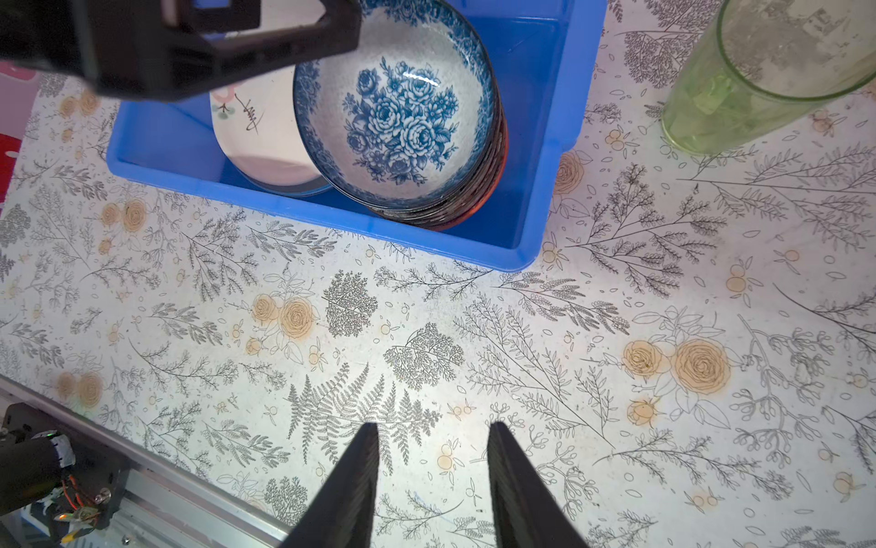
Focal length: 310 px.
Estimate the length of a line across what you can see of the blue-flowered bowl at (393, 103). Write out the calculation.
True size ≈ 11.6 cm
Edges: (328, 180), (472, 29)
Size in the image = √((472 − 328)² + (180 − 29)²) = 209 px
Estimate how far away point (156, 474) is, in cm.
33.7
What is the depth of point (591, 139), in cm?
27.4
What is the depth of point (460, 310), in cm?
28.4
